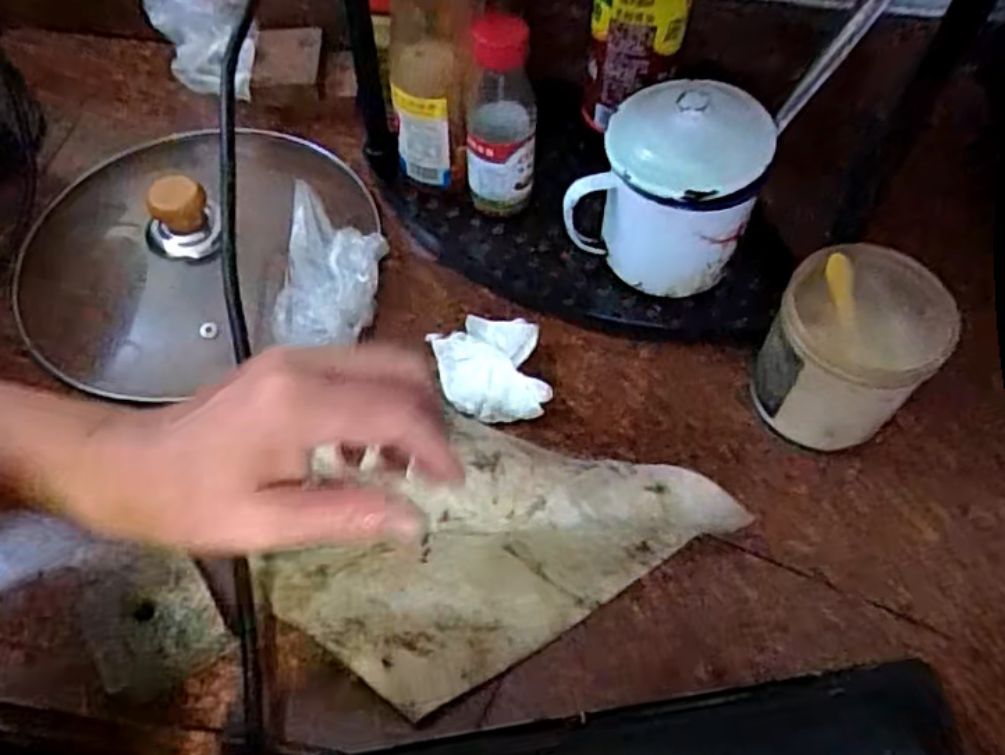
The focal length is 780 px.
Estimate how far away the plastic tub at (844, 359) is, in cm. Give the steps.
Endpoints: (921, 263), (765, 423)
Physical size ≈ 12.8 cm
Size in pixels = √((921 − 765)² + (423 − 263)²) = 223 px
Distance from the camera = focal length × physical size ÷ size in pixels = 780 × 12.8 ÷ 223 = 44.8 cm
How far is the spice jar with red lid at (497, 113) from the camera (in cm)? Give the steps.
Endpoints: (501, 11), (501, 216)
Physical size ≈ 13.3 cm
Size in pixels = 216 − 11 = 205 px
Distance from the camera = focal length × physical size ÷ size in pixels = 780 × 13.3 ÷ 205 = 50.6 cm
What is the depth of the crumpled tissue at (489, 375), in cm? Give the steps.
Endpoints: (441, 387), (551, 387)
Physical size ≈ 6.7 cm
Size in pixels = 551 − 441 = 110 px
Distance from the camera = focal length × physical size ÷ size in pixels = 780 × 6.7 ÷ 110 = 47.5 cm
